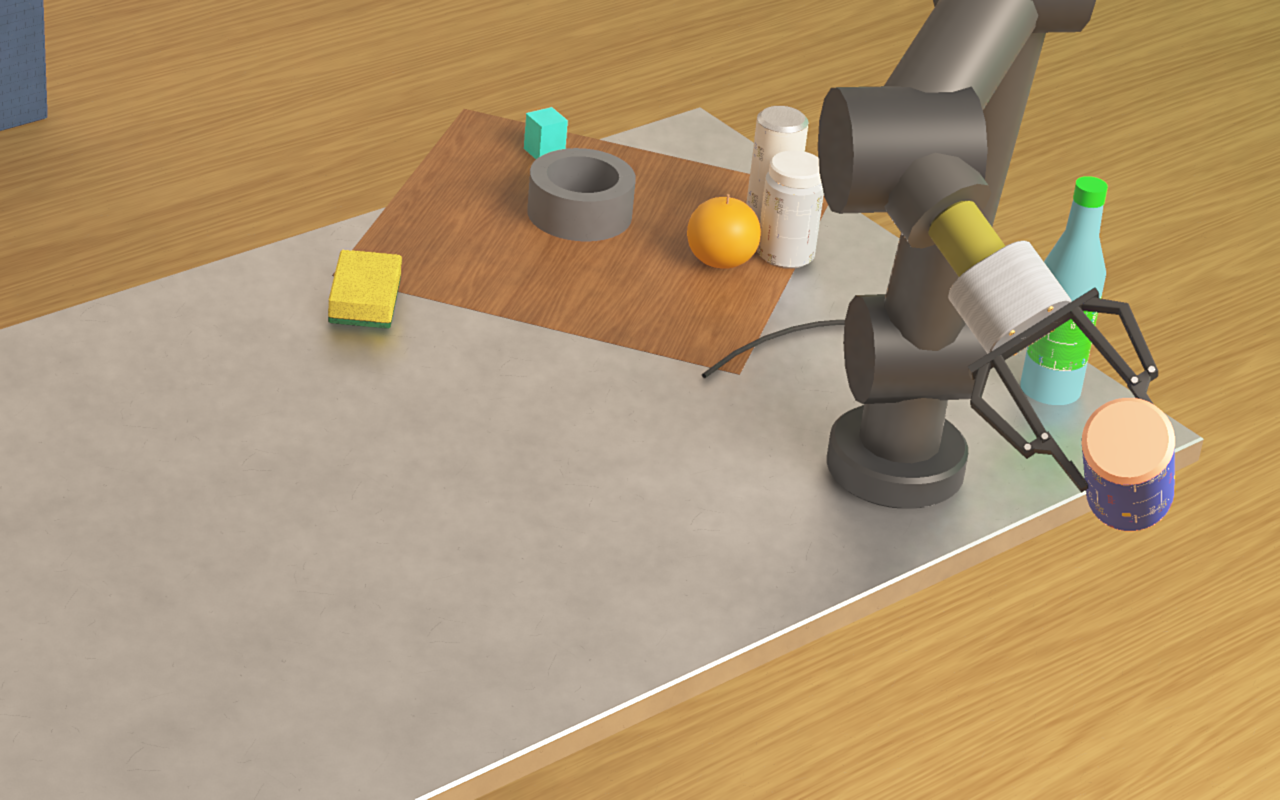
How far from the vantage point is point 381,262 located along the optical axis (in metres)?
2.819

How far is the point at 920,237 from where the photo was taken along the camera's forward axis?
2.191 metres

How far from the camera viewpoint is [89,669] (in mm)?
2320

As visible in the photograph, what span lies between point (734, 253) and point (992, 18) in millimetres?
701

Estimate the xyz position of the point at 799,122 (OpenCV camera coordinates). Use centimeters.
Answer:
(16.4, -28.5, 291.2)

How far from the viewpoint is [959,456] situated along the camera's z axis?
2.617 meters

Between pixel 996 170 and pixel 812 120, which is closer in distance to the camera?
pixel 996 170

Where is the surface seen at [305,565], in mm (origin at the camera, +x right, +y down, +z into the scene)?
(-289, 143, 2457)

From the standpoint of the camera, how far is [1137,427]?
2.040 m

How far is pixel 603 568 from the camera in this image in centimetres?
248.9

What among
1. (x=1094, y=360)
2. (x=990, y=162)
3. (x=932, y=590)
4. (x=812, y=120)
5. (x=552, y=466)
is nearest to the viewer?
(x=990, y=162)

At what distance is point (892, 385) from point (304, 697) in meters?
0.602

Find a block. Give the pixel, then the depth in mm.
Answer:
(544, 132), 3050 mm

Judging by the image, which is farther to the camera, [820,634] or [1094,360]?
[1094,360]

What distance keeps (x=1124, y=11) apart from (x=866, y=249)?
2.585 m

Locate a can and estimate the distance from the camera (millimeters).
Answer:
(1129, 464), 2032 millimeters

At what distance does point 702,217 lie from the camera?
2885 mm

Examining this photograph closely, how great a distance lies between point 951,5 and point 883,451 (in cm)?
51.3

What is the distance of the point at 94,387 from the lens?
2.650 meters
